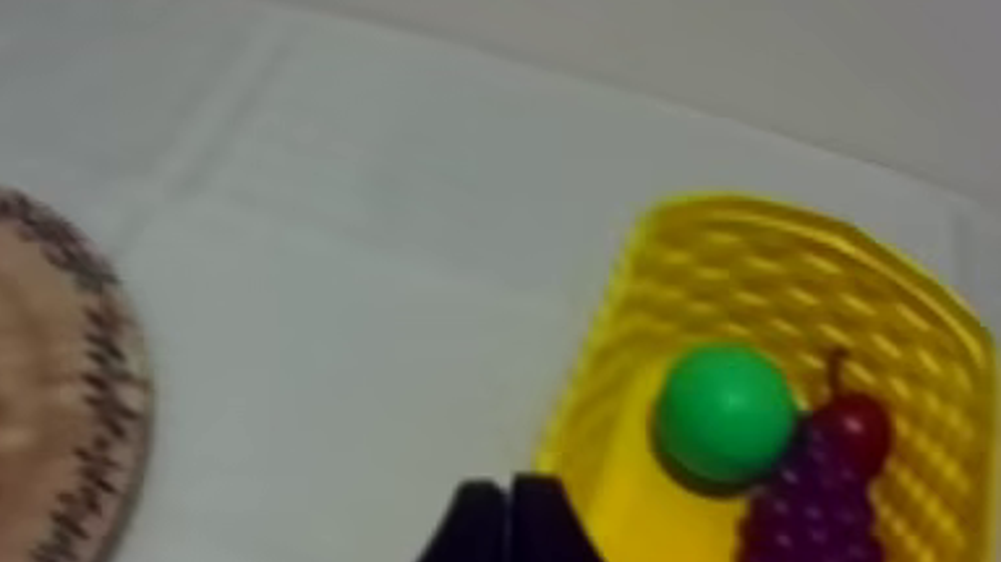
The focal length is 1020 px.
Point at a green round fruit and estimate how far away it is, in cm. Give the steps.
Position in the image: (725, 411)
Edge pixels: (661, 388), (785, 450)
Span in the image = sqrt((785 - 661)^2 + (450 - 388)^2) = 139 px
True span: about 6.3 cm
Depth = focal length * true span / span in the image = 1020 * 6.3 / 139 = 46.2 cm
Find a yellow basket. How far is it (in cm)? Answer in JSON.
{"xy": [808, 254], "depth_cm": 46.9}
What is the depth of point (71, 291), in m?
0.470
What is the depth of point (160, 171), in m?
0.544
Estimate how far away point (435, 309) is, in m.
0.518
